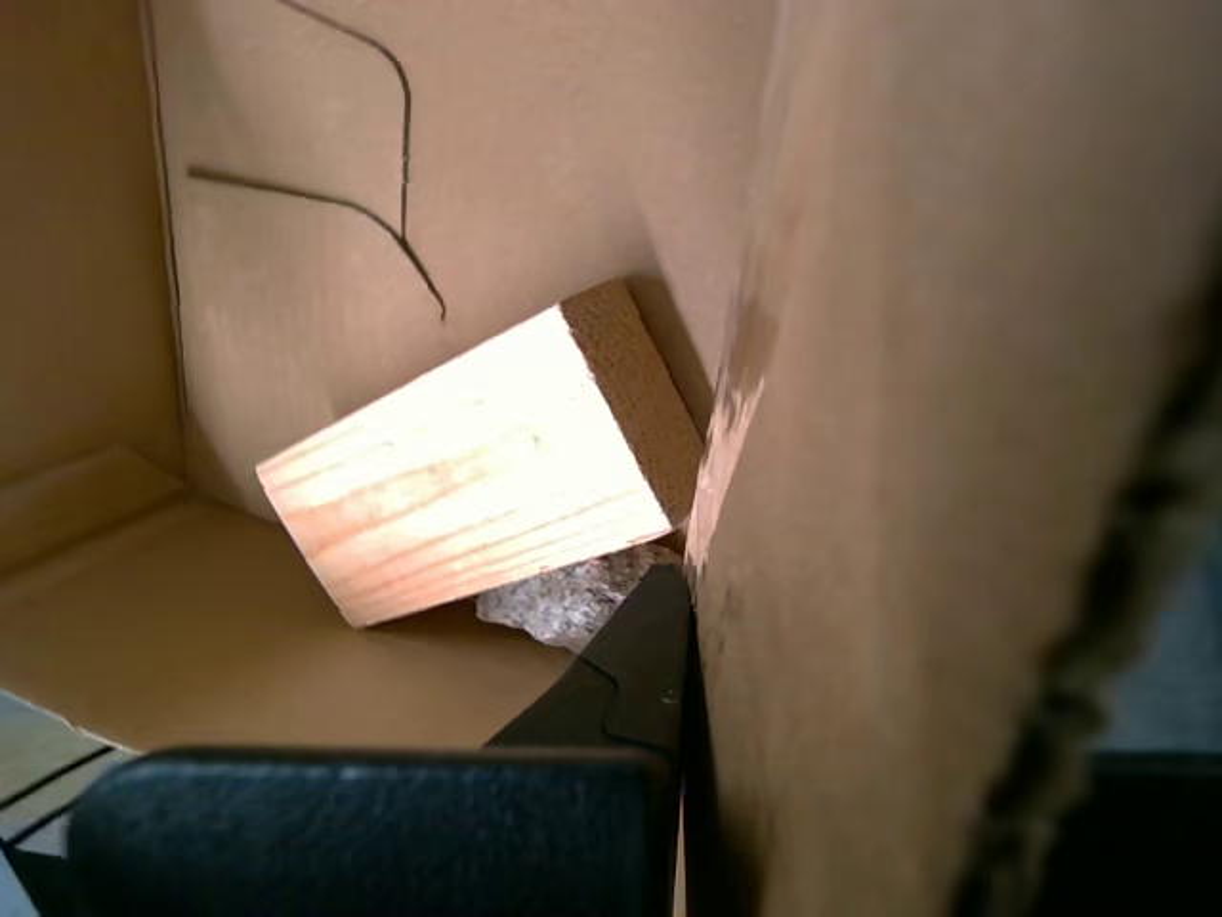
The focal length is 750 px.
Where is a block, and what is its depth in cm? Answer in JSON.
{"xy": [541, 453], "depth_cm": 17.4}
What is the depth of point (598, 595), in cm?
19.8
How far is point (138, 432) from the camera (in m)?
0.268
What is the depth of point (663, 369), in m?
0.191
